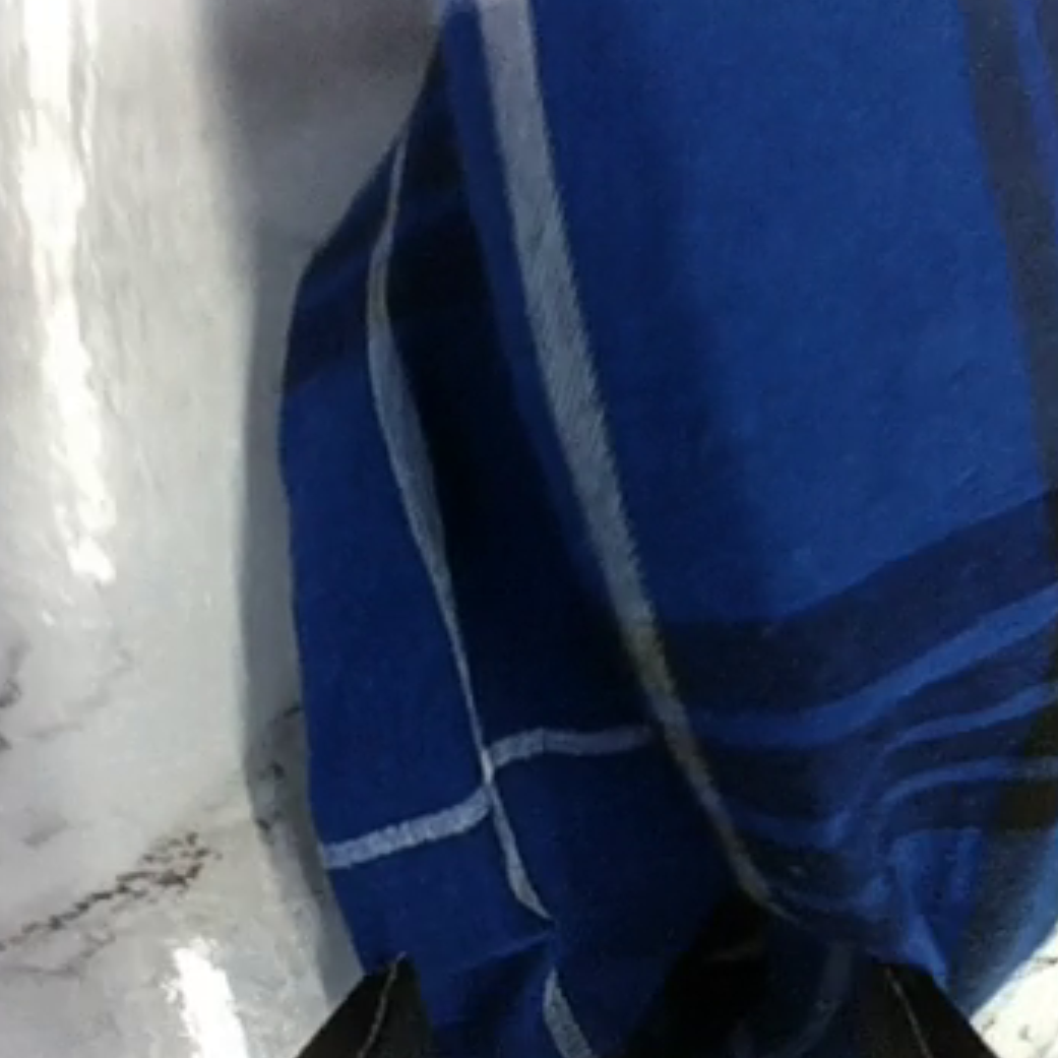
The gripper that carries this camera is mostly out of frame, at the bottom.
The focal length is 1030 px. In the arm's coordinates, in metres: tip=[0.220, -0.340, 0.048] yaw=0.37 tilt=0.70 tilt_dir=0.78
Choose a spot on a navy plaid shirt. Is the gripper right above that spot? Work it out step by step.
Navy plaid shirt: pixel (821, 333)
Spot straight below the gripper: (549, 943)
Error right in the image ~ 0.005 m
Error up in the image ~ 0.066 m
Image right, in the arm's axes = (cos(yaw), sin(yaw)) = (cos(0.37), sin(0.37)) = (0.932, 0.362)
Image up, in the arm's axes = (-sin(yaw), cos(yaw)) = (-0.362, 0.932)
Move = error right * image right + error up * image up = 0.005 * (0.932, 0.362) + 0.066 * (-0.362, 0.932) = (-0.019, 0.063) m
Target = tip + move = (0.220, -0.340) + (-0.019, 0.063) = (0.201, -0.277) m
Length of the move = sqrt((-0.019)**2 + 0.063**2) = 0.066 m
Lined up (within 0.02 m)? 0.066 >= 0.02, so no
